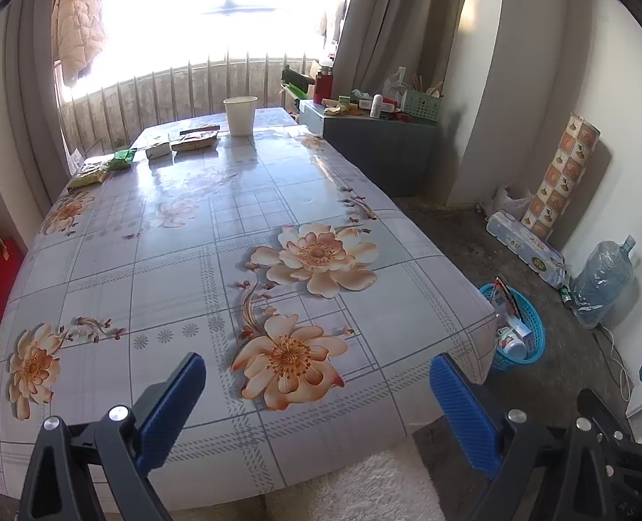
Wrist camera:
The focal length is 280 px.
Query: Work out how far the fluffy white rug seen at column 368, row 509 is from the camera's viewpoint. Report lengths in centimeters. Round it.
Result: 13 cm, roughly.
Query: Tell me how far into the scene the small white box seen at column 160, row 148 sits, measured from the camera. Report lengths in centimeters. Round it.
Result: That's 46 cm.
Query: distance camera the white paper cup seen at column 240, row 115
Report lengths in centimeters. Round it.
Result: The camera is 52 cm from the white paper cup seen at column 240, row 115.
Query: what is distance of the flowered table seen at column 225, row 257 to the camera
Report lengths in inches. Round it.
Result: The camera is 11 in from the flowered table seen at column 225, row 257.
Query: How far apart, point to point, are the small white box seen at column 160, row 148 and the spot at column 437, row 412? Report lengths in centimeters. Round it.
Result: Straight line: 62 cm.
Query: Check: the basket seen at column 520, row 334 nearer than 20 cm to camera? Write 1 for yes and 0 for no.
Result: 0
